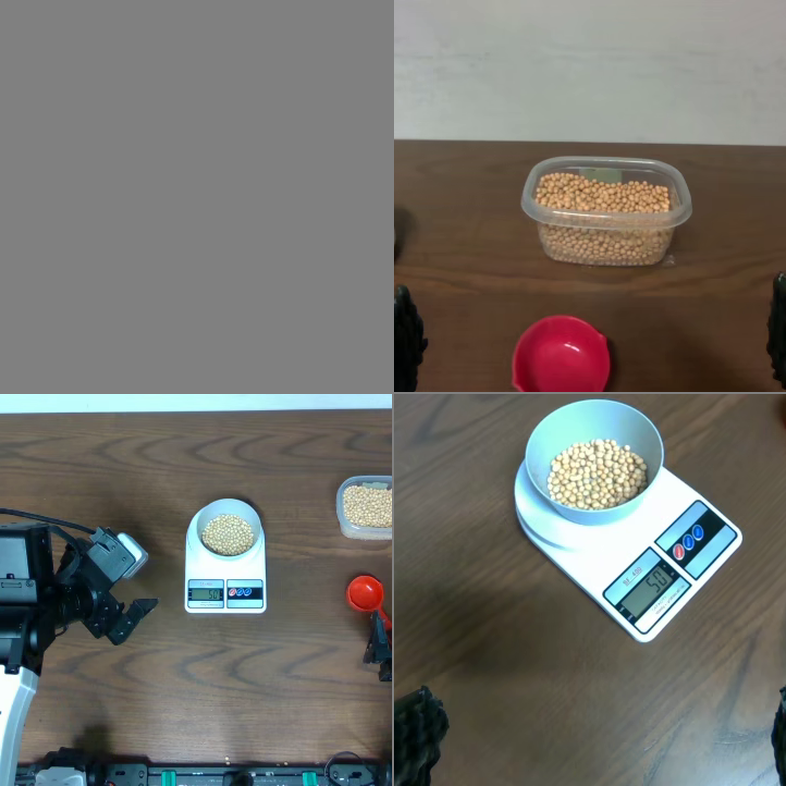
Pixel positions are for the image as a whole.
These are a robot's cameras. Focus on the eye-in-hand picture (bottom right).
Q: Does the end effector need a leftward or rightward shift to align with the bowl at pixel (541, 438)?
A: left
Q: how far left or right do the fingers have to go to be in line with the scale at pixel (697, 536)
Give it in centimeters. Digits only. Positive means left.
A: -8.6
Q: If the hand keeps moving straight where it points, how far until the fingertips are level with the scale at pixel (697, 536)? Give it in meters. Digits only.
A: 0.267
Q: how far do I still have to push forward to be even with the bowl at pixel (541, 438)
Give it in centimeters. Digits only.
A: 28.1
